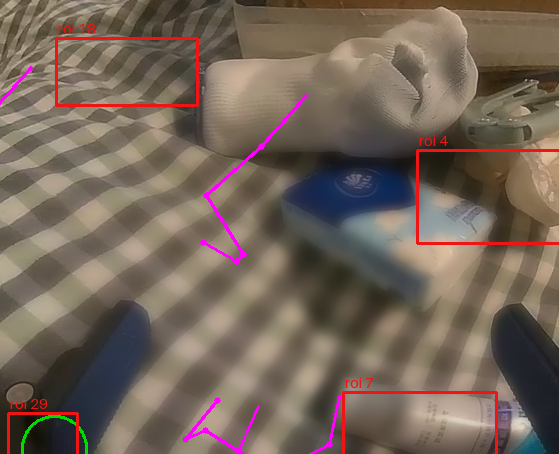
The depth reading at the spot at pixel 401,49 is 14.8 centimetres.
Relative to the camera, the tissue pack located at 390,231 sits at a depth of 13.9 centimetres.
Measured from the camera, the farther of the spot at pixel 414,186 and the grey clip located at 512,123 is the spot at pixel 414,186.
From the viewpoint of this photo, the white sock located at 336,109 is 15.6 centimetres away.
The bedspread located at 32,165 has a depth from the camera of 13.4 centimetres.
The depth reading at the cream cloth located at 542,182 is 13.4 centimetres.
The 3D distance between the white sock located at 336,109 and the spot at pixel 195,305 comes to 9.0 centimetres.
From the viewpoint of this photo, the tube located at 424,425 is 12.0 centimetres away.
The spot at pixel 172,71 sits 22.2 centimetres from the camera.
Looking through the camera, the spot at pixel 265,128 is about 17.5 centimetres away.
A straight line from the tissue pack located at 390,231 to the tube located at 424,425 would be 6.8 centimetres long.
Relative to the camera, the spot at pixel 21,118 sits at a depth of 15.3 centimetres.
